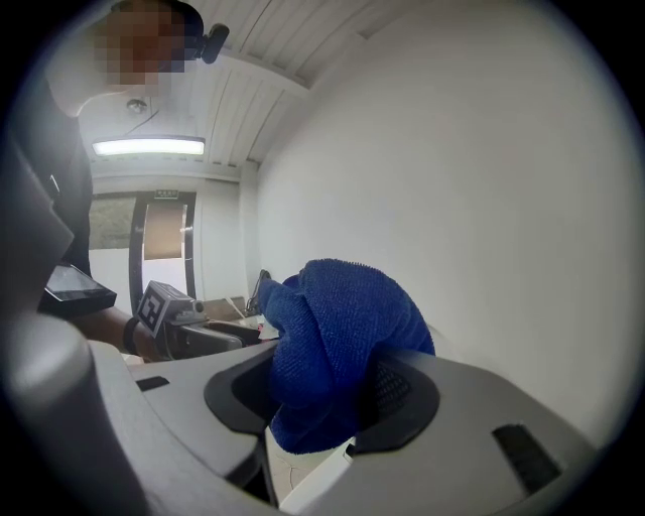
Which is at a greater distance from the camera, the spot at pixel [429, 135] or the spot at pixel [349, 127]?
The spot at pixel [349, 127].

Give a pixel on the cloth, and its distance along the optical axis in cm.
[338, 348], 7.3 cm

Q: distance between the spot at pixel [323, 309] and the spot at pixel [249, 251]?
171.1 cm.

